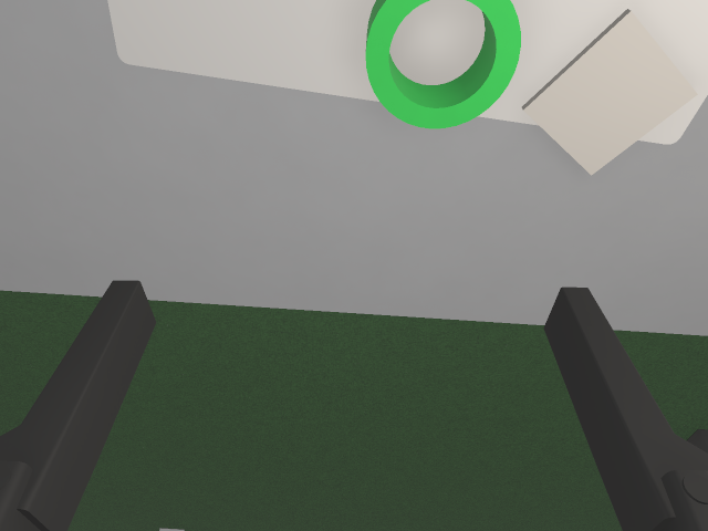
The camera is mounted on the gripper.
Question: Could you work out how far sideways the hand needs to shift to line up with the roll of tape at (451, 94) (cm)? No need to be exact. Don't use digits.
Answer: right: eight centimetres

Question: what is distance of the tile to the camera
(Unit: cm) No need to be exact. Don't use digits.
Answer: thirty-nine centimetres

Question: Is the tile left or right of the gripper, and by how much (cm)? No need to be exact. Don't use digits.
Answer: right: twenty-one centimetres

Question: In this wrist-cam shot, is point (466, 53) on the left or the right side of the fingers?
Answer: right

